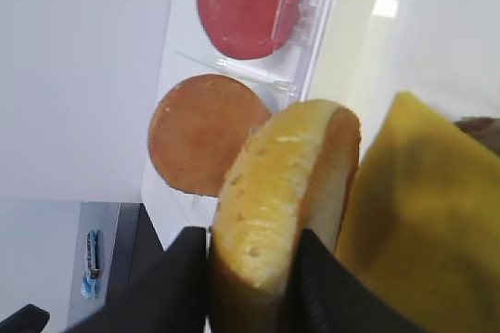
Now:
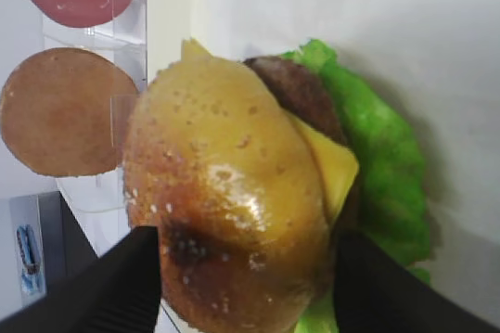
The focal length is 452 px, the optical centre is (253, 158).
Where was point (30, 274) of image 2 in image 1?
[91, 278]
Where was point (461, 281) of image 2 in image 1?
out of view
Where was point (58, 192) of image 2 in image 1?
[141, 205]
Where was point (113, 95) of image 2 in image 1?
[252, 125]
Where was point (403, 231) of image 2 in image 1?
out of view
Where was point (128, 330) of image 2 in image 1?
on the gripper
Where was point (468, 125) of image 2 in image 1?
out of view
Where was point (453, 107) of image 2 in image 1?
out of view
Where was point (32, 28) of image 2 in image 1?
[153, 50]
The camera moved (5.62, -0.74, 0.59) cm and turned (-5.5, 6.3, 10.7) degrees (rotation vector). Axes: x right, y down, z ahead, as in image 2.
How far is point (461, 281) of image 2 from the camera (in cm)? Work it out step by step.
In image 1: out of view, so can't triangulate
Estimated depth ≈ 13.7 cm
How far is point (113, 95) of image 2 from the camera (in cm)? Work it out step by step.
In image 1: (252, 125)
Lens distortion: small
Corrected for the turn = (252, 125) rotated by (5.5, -6.3, -10.7) degrees = (192, 86)
Parallax in x = 192 − 113 = 79 px
Pixels from centre = 192 − 253 = -61 px
Depth = (focal length × move right − pixels from centre × move ahead) / parallax = (452 × 5.62 − (-61) × 0.59) / 79 = (2540.24 − (-35.99)) / 79 = 2576.23 / 79 = 32.6 cm
